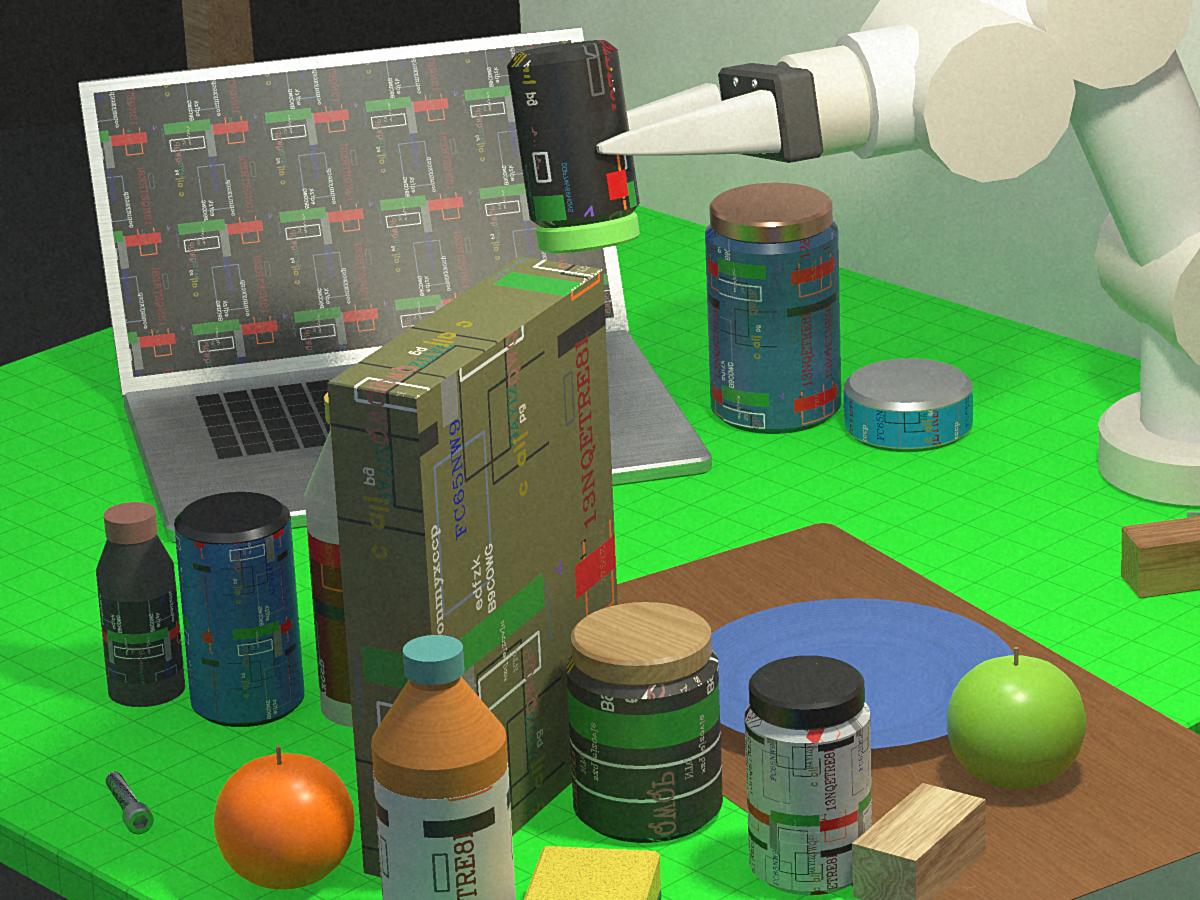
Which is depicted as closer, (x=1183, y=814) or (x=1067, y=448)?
(x=1183, y=814)

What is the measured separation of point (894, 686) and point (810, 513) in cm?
25.8

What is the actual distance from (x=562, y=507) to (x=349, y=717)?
21.9cm

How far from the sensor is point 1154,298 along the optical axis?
8.014 ft

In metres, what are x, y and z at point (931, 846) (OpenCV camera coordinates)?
(0.171, 0.204, 2.034)

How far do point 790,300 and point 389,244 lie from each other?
324mm

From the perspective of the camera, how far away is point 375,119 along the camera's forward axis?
2760 millimetres

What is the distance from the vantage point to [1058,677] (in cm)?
213.4

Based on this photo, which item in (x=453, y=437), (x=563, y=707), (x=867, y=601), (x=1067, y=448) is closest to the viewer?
(x=453, y=437)

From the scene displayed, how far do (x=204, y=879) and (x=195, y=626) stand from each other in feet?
0.630

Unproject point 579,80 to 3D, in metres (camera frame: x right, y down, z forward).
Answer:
(-0.012, -0.212, 2.267)

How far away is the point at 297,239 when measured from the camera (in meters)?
2.738

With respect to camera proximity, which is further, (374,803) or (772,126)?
(772,126)

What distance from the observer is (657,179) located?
301.7 cm

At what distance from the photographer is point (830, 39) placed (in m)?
2.836

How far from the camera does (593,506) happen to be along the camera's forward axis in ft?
7.060

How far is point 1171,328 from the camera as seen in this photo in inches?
95.83
